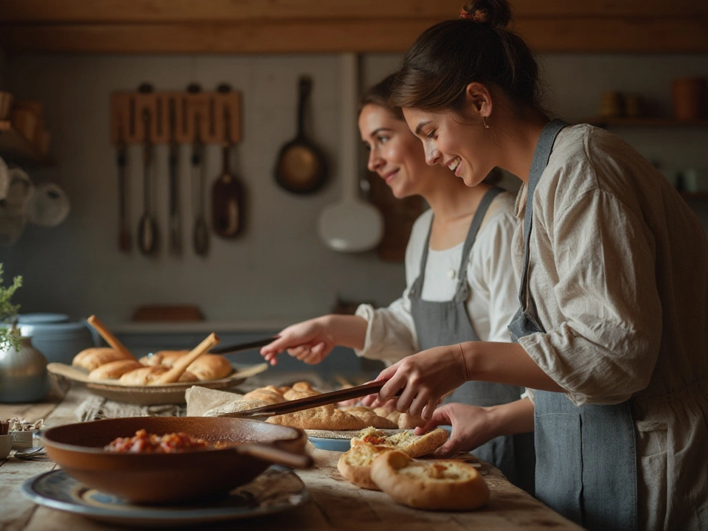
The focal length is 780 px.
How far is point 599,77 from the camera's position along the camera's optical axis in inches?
195

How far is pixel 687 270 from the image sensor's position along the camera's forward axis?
1.36 meters

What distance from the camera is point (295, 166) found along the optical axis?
4826 mm

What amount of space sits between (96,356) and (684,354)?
5.19 ft

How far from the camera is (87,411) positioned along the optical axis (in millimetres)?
1969

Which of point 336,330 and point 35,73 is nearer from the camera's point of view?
point 336,330

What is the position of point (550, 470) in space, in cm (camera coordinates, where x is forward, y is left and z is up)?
(151, -38, -39)

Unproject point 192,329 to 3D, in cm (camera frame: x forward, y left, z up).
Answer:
(441, 92, -36)

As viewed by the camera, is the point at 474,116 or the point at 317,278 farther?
the point at 317,278

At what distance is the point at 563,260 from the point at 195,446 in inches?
25.5

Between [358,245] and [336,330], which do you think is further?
[358,245]

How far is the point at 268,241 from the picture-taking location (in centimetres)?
487

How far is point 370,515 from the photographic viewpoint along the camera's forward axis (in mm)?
1076

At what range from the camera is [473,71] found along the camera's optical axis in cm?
152

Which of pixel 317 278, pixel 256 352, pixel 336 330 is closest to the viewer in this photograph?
pixel 336 330

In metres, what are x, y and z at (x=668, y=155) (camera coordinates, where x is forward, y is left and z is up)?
(5.01, -1.99, 0.69)

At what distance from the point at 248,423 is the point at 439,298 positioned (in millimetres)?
1219

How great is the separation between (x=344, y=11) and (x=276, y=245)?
4.77ft

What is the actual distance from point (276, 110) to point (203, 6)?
790mm

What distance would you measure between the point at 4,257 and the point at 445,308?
323cm

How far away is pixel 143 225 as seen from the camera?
15.6 ft

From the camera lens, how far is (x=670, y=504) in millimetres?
1323

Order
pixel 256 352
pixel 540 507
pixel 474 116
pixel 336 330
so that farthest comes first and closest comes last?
pixel 256 352 → pixel 336 330 → pixel 474 116 → pixel 540 507
